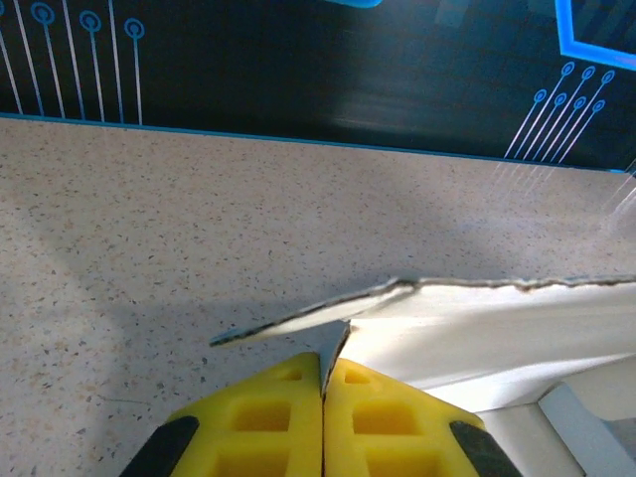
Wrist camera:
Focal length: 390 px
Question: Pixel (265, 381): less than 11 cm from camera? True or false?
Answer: true

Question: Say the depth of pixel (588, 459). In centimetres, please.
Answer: 22.8 cm

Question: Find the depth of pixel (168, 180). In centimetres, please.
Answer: 34.3 cm

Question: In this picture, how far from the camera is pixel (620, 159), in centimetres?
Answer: 64.6 cm

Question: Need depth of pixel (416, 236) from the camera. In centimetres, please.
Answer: 36.5 cm

